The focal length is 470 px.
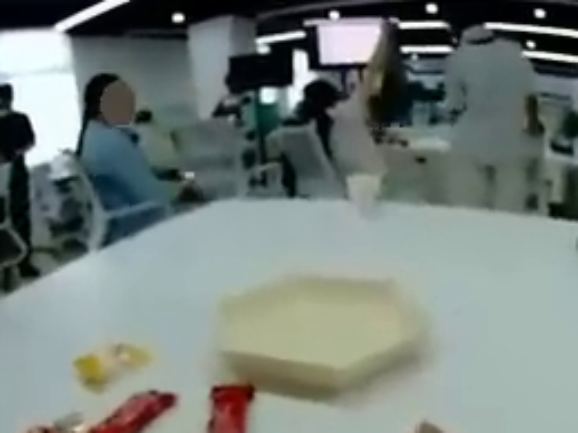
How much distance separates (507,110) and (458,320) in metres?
2.03

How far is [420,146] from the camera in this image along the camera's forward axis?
9.133 ft

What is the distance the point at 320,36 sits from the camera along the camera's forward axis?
2.96 metres

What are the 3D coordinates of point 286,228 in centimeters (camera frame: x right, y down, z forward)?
(-0.4, 2.4, 93.8)

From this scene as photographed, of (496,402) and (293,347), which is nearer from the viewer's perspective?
(496,402)

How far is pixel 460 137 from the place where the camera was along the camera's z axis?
2346mm

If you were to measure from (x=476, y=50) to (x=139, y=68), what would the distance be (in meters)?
5.10

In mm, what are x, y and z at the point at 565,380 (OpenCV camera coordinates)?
(249, 129, 351)

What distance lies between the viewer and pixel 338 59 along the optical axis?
9.784 ft

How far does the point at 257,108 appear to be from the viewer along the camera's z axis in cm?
409.4

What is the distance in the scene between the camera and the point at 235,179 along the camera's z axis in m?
2.69

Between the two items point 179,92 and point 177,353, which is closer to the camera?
point 177,353

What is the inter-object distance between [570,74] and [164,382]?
6.78 metres

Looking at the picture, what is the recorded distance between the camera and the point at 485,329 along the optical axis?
459mm

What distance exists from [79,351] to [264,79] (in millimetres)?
3782

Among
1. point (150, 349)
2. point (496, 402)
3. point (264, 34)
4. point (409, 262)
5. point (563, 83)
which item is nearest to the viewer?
point (496, 402)

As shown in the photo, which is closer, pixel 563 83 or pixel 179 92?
pixel 563 83

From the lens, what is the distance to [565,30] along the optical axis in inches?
209.57

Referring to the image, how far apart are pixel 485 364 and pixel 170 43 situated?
704.2 centimetres

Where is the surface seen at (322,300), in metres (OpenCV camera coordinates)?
(0.038, 0.095, 0.534)

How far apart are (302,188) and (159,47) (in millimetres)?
4922

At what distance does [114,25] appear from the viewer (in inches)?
228.29

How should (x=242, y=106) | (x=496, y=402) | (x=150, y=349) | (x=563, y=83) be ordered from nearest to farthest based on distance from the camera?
(x=496, y=402) → (x=150, y=349) → (x=242, y=106) → (x=563, y=83)
